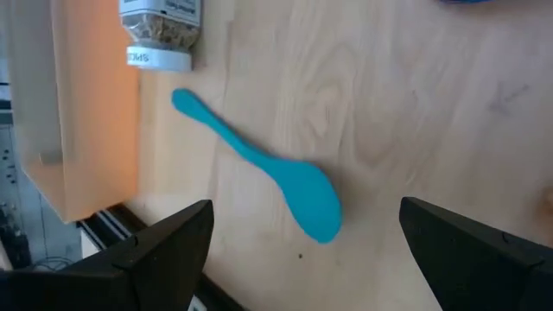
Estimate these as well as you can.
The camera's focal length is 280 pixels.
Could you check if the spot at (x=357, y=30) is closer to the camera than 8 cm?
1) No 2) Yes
1) No
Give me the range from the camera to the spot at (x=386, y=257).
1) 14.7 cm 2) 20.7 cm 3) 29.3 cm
1) 14.7 cm
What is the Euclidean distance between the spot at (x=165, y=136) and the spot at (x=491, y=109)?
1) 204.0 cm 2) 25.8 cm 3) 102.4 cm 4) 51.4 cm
2) 25.8 cm
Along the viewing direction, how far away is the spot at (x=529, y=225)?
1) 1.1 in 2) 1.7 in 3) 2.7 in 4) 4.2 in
4) 4.2 in
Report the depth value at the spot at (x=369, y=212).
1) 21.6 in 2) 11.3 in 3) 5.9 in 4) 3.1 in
3) 5.9 in
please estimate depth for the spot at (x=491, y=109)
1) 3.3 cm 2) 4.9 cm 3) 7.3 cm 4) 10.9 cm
4) 10.9 cm
